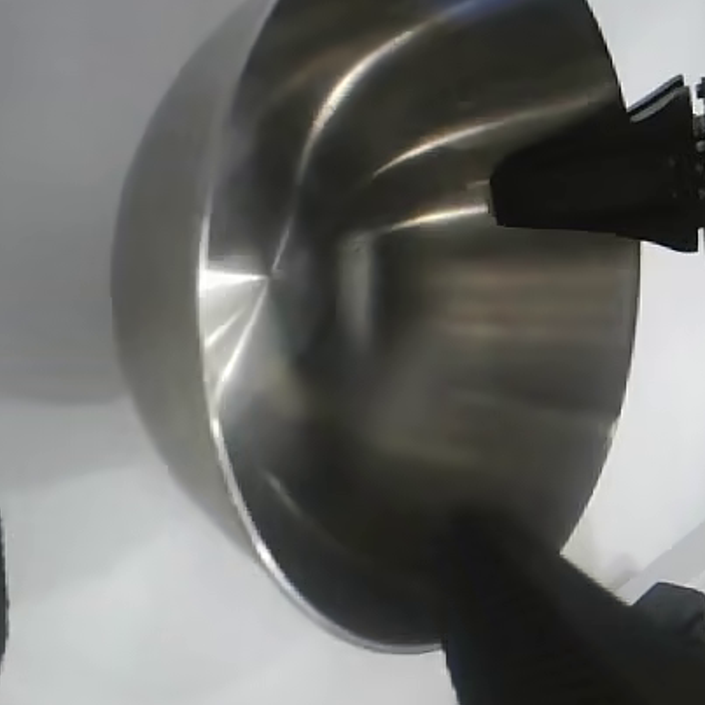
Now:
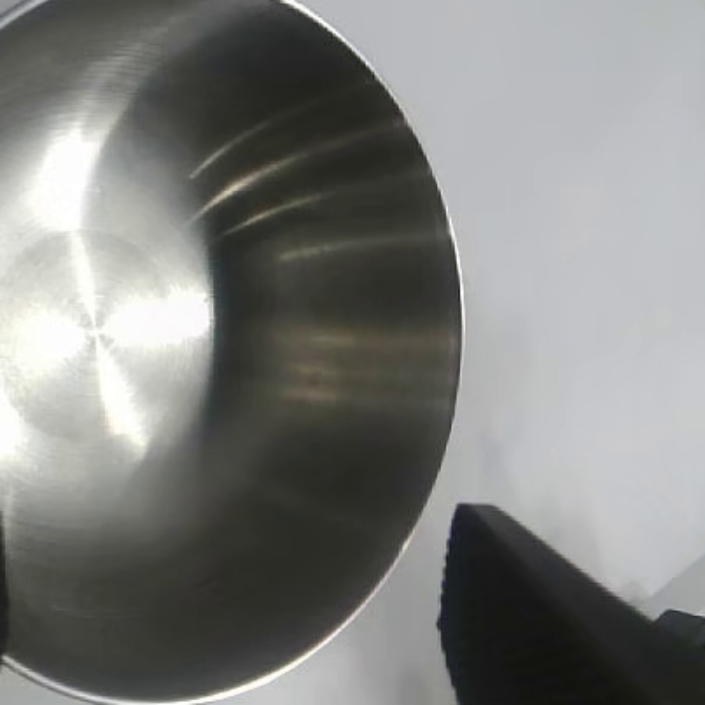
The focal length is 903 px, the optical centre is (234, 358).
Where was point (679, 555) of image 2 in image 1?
[671, 528]
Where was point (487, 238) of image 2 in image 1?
hidden
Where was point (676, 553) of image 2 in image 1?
[668, 527]
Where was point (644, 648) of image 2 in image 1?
on the gripper
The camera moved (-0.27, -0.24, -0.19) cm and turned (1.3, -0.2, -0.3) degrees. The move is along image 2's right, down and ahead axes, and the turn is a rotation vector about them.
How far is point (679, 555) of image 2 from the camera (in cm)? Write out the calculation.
Match in image 1: (671, 528)
Lens distortion: small
Without the rotation = (671, 528) rotated by (-1.3, 0.2, 0.3) degrees = (676, 552)
Parallax in x = 676 − 679 = -3 px, too small to triangulate
Estimated depth ≈ 65.2 cm
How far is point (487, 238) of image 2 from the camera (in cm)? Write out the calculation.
Match in image 1: hidden, so can't triangulate
Estimated depth ≈ 50.5 cm
